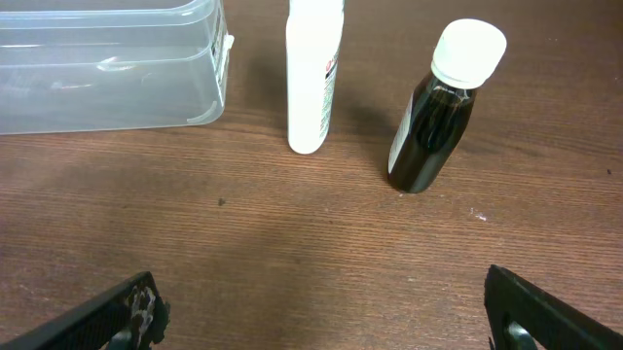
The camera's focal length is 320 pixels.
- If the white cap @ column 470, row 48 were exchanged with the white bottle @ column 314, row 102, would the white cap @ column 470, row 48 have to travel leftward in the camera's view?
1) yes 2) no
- 1
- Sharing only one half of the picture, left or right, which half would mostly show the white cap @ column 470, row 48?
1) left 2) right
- 2
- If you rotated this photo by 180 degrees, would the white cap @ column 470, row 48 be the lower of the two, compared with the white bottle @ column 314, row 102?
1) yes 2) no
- 1
